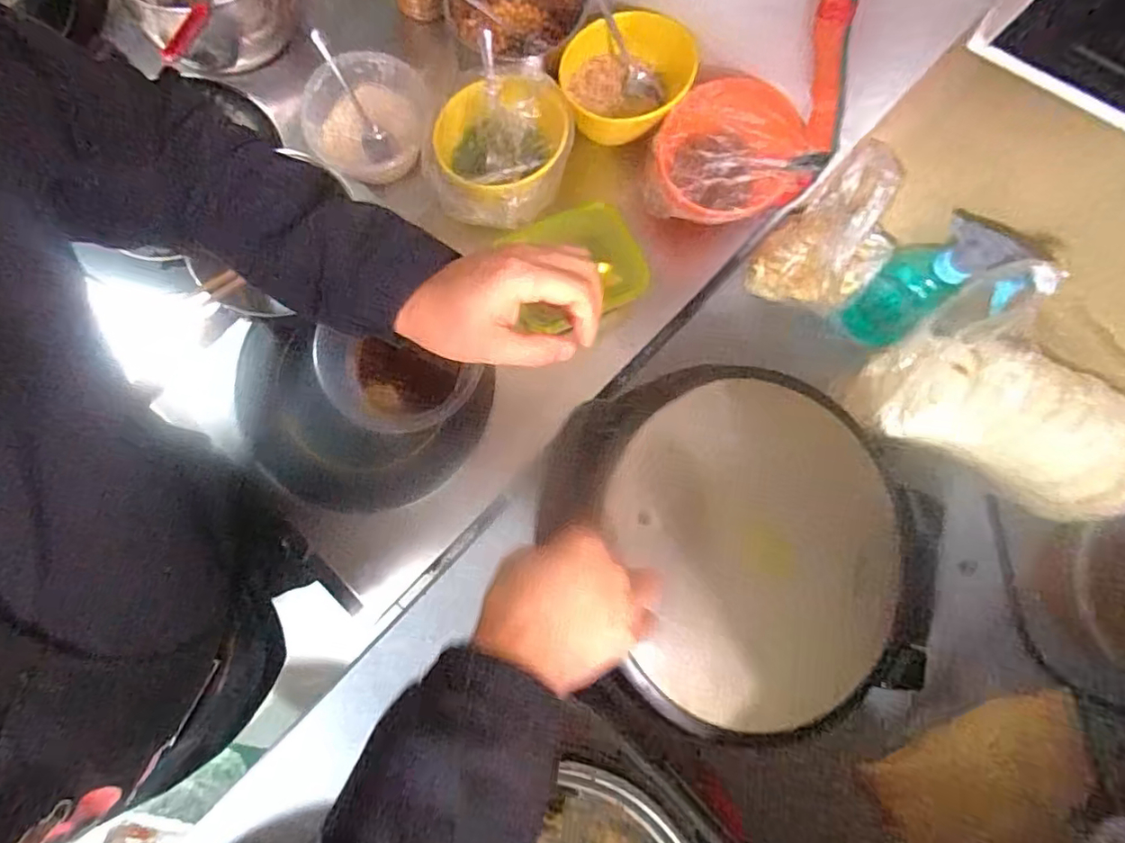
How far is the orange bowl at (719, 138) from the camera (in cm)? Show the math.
Endpoints: (650, 151), (808, 151)
Actual size ≈ 17.1 cm
Size in pixels = 808 − 650 = 158 px
Focal length ≈ 600 px
Distance from the camera = focal length × actual size ÷ size in pixels = 600 × 17.1 ÷ 158 = 64.9 cm
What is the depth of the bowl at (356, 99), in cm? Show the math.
Endpoints: (369, 51), (369, 186)
Actual size ≈ 15.7 cm
Size in pixels = 186 − 51 = 135 px
Distance from the camera = focal length × actual size ÷ size in pixels = 600 × 15.7 ÷ 135 = 69.8 cm
